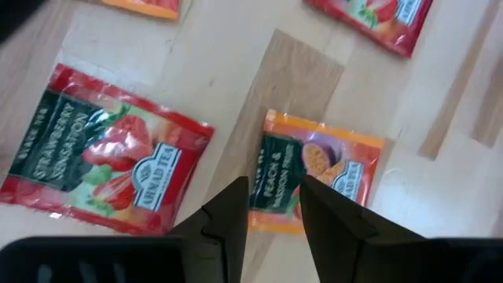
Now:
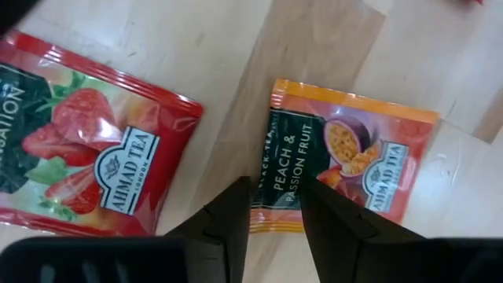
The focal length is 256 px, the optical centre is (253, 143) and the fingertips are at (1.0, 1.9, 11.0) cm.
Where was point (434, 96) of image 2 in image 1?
[386, 123]
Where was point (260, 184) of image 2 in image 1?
[254, 191]
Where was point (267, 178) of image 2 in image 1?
[259, 186]
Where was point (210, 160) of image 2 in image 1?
[217, 170]
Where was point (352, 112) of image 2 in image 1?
[323, 137]
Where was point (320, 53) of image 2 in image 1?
[298, 91]
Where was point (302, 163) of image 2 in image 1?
[285, 175]
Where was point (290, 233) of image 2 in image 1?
[279, 233]
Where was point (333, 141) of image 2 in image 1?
[309, 159]
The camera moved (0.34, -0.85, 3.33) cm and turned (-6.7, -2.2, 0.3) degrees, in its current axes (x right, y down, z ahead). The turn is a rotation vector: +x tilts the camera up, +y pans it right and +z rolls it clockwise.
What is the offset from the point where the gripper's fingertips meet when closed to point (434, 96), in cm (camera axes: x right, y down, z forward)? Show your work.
In image 1: (386, 123)
Lens distortion: small
Corrected for the turn = (386, 123) rotated by (6.7, 2.2, -0.3) degrees = (401, 91)
Shift in x = 401 - 434 = -33 px
Pixels from centre = 401 - 253 = 148 px
Depth = (focal length * move right - pixels from centre * move ahead) / shift = (256 * 0.34 - 148 * 3.33) / (-33) = (87.04 - 492.84) / (-33) = -405.8 / (-33) = 12.3 cm
Right of the camera = (x - centre x) * depth / focal length = (434 - 253) * 12.3 / 256 = 8.7 cm
Down from the camera = (y - centre y) * depth / focal length = (96 - 143) * 12.3 / 256 = -2.3 cm
Offset = (right, down, depth) - fingertips = (8.7, -2.3, 12.3) - (1.0, 1.9, 11.0) = (7.7, -4.2, 1.3) cm
Between the fingers? no
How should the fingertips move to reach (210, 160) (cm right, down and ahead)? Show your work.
In image 1: (217, 170)
Lens distortion: small
Corrected for the turn = (217, 170) rotated by (6.7, 2.2, -0.3) degrees = (227, 140)
Shift in y = 140 - 160 = -20 px
Pixels from centre = 140 - 143 = -3 px
Depth = (focal length * move down - pixels from centre * move ahead) / shift = (256 * (-0.85) - (-3) * 3.33) / (-20) = (-217.6 - (-9.99)) / (-20) = -207.61 / (-20) = 10.4 cm
Right of the camera = (x - centre x) * depth / focal length = (210 - 253) * 10.4 / 256 = -1.7 cm
Down from the camera = (y - centre y) * depth / focal length = (160 - 143) * 10.4 / 256 = 0.7 cm
Offset = (right, down, depth) - fingertips = (-1.7, 0.7, 10.4) - (1.0, 1.9, 11.0) = (-2.7, -1.2, -0.6) cm
Between the fingers? maybe
